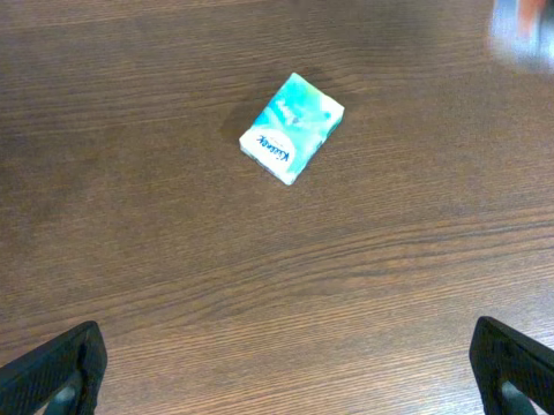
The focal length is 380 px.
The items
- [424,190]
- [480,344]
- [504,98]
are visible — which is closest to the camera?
[480,344]

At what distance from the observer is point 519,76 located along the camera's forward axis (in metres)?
0.348

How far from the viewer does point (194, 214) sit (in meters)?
0.306

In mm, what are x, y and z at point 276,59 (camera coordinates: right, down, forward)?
(0, -135, 341)

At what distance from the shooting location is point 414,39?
0.352 metres

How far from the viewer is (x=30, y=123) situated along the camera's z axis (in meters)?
0.318

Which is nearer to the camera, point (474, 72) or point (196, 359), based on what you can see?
point (196, 359)

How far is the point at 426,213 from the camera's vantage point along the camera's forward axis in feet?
1.029

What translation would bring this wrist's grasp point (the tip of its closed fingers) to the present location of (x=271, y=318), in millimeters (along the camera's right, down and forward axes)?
(-6, 52, 195)

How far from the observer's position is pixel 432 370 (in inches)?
11.26

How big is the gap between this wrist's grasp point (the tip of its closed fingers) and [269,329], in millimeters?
203

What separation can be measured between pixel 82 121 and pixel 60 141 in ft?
0.078

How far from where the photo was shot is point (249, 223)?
306 millimetres

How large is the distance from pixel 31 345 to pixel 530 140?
1.469ft

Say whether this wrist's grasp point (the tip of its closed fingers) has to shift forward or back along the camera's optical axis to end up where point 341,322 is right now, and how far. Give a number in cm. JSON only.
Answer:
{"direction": "forward", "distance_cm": 19.6}

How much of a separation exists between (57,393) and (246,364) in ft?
0.718

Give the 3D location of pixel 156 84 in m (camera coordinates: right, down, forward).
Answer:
(-0.105, -0.107, 0.330)

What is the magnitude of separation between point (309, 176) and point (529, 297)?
209mm

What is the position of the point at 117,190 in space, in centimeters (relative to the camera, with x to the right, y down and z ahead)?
(-12.9, -1.4, 30.8)

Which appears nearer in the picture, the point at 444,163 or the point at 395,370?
the point at 395,370

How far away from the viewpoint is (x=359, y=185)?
0.317 meters

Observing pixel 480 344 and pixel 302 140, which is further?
pixel 302 140

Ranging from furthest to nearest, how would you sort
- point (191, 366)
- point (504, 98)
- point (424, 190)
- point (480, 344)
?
point (504, 98), point (424, 190), point (191, 366), point (480, 344)

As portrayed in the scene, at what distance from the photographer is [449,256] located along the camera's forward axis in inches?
12.06

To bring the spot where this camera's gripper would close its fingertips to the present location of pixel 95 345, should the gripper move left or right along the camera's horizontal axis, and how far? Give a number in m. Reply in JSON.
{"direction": "left", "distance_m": 0.047}

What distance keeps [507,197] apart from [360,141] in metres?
0.138

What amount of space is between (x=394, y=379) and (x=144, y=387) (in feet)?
0.613
